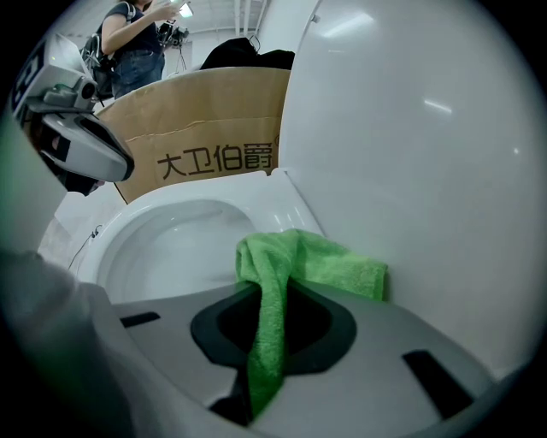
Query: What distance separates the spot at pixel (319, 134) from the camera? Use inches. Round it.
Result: About 5in.
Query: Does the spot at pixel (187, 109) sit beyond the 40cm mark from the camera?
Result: no
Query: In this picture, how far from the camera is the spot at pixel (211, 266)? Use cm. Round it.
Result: Around 31cm.
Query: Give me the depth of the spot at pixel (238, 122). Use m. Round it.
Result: Roughly 0.28m.
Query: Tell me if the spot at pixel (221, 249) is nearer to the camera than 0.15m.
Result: no
